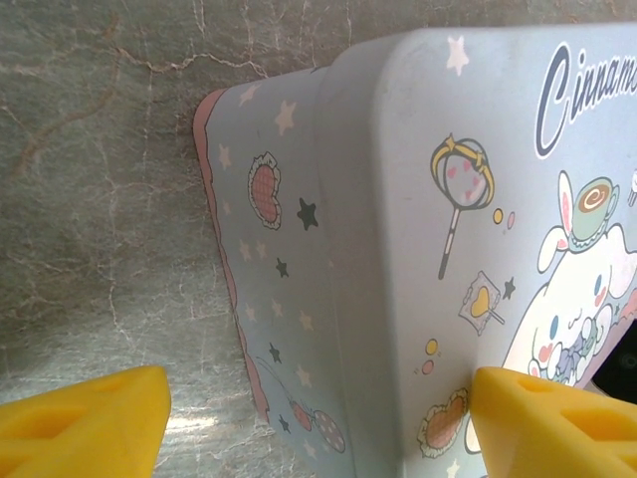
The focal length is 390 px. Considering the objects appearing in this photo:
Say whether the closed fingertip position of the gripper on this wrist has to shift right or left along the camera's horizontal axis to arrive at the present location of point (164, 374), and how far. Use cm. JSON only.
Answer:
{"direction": "left", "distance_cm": 3.7}

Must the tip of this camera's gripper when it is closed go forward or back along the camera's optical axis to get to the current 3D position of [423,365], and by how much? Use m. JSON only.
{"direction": "back", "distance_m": 0.019}

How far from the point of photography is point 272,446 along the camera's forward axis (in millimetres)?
157

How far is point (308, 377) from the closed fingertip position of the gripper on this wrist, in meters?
0.008

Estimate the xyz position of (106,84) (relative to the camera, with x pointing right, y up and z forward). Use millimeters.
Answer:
(-52, 39, 98)

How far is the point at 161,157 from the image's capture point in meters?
0.110

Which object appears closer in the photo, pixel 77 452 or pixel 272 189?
pixel 77 452

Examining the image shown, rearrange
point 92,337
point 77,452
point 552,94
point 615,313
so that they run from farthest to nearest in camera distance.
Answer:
point 615,313
point 92,337
point 552,94
point 77,452

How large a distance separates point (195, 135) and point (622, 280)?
0.167m

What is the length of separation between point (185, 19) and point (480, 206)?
0.092 meters

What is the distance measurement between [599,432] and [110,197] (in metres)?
0.120

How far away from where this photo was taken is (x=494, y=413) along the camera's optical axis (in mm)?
82

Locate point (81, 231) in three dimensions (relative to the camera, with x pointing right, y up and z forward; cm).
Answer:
(-6.0, 0.2, 10.1)

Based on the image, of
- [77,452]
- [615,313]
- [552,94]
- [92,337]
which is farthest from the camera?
[615,313]

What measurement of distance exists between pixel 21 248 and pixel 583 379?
7.49 inches

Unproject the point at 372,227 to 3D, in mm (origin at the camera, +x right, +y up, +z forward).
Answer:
(9, 2, 62)

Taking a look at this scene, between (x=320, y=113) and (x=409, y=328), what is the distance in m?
0.040

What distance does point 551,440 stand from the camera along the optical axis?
63 mm

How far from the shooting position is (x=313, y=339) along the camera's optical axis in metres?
0.091

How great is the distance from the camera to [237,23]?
0.115 m

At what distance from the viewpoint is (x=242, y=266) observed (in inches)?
4.49

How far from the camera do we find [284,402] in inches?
4.82

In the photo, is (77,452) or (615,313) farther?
(615,313)

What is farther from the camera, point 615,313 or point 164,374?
point 615,313

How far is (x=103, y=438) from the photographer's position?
0.220 ft

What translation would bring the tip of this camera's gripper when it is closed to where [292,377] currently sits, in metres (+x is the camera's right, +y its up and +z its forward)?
(-0.007, -0.004, 0.016)

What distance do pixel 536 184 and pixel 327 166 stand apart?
53 mm
